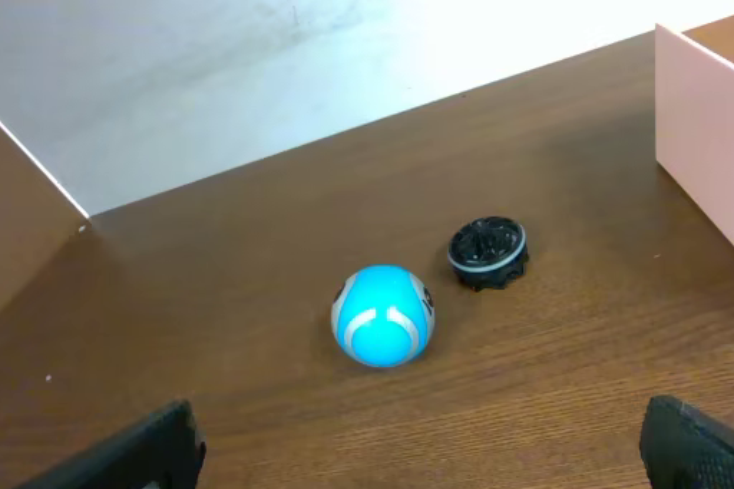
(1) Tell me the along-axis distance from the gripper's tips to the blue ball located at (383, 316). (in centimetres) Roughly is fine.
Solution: 14
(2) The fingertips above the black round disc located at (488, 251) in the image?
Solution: no
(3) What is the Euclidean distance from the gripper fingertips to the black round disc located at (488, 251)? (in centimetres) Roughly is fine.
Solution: 22
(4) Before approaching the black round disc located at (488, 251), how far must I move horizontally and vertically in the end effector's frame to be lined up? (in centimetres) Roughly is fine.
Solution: 4 right, 6 down
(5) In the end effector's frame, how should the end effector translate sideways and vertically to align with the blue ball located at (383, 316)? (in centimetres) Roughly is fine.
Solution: 2 left, 7 down
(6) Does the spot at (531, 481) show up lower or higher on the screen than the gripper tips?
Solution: lower
